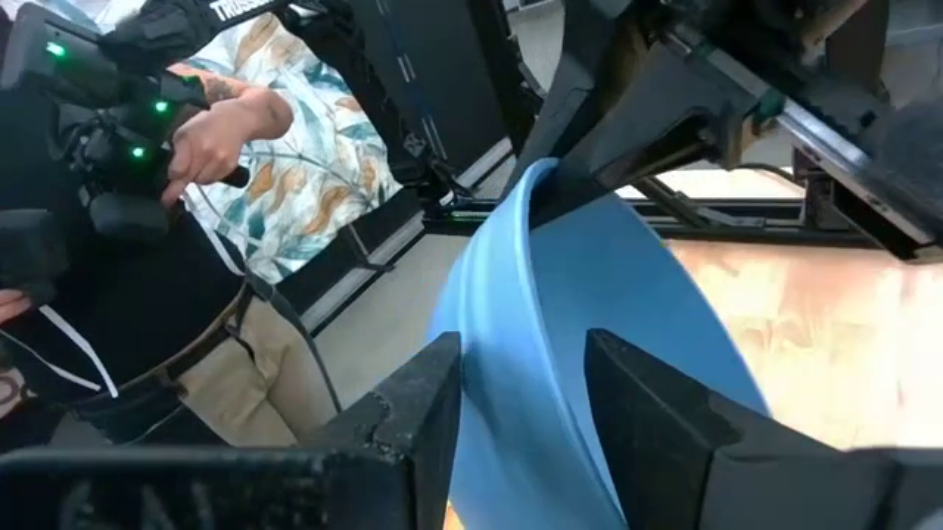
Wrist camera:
* **the blue bowl seen at (565, 278) lateral displacement (centimetres; count right as positive):** +2.4
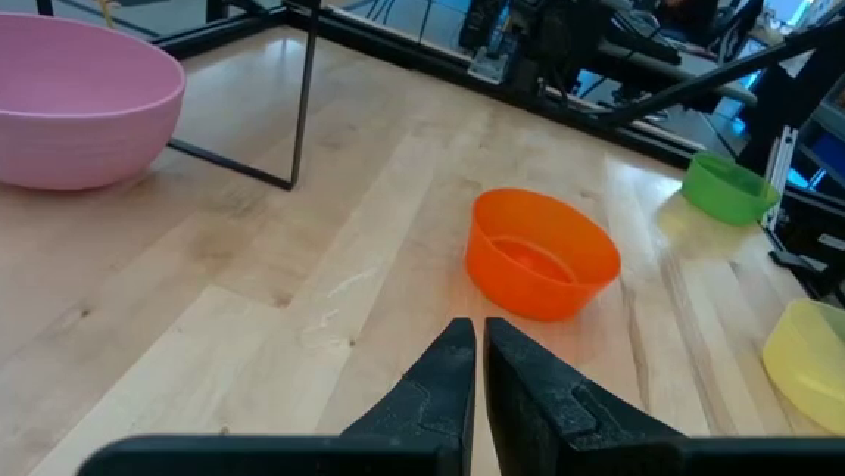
* **the orange bowl seen at (542, 257) lateral displacement (centimetres; count right as positive):** +7.7
